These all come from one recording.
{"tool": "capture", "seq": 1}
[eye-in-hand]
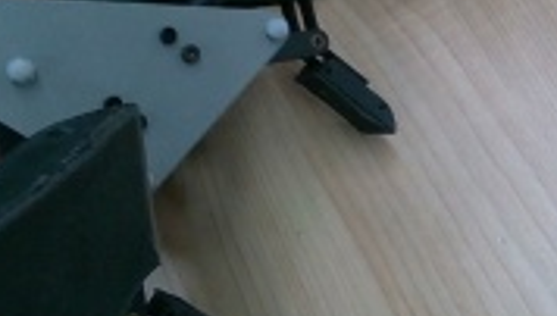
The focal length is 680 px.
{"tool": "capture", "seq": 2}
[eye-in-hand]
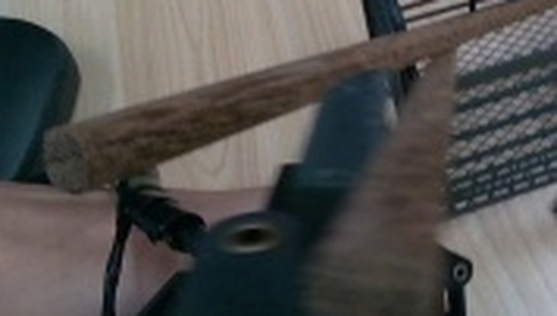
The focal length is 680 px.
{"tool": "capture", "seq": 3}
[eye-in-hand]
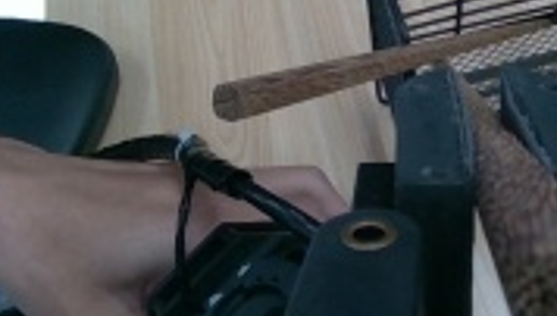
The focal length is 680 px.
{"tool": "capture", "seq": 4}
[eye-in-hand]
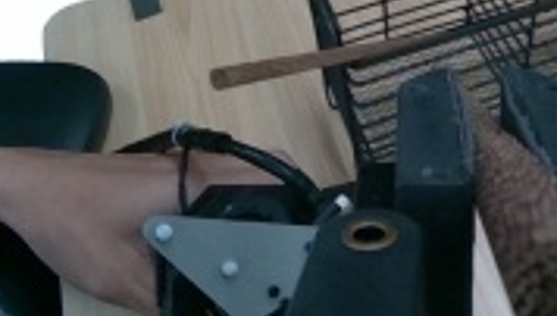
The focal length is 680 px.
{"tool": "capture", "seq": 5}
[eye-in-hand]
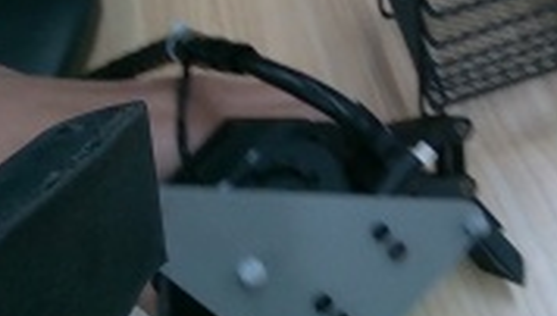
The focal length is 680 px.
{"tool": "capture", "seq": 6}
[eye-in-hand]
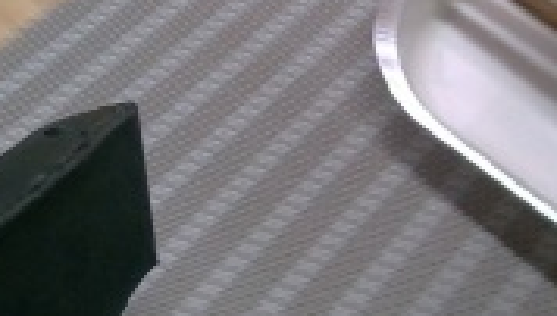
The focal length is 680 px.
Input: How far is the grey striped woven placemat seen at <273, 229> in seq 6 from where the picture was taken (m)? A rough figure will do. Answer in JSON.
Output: {"estimate_m": 0.16}
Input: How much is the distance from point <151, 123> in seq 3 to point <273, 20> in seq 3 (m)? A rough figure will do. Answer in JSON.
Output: {"estimate_m": 0.09}
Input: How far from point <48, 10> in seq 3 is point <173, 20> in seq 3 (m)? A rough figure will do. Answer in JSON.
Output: {"estimate_m": 0.08}
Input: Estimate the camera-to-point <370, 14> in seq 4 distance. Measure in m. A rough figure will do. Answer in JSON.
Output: {"estimate_m": 0.49}
